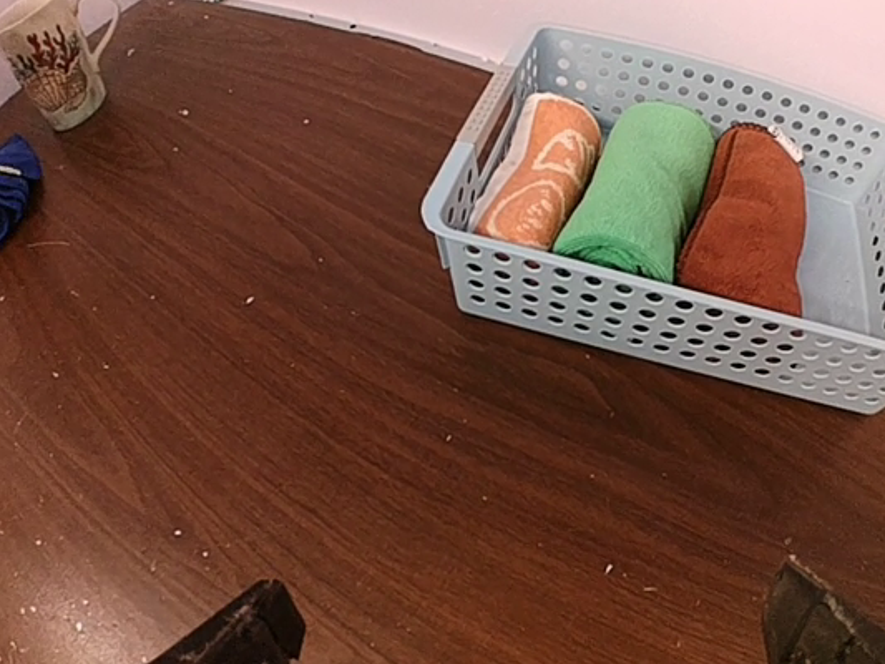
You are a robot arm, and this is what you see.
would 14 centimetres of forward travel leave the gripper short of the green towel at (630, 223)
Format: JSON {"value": true}
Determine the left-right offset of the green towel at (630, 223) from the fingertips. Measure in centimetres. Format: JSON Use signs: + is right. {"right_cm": 4.9}
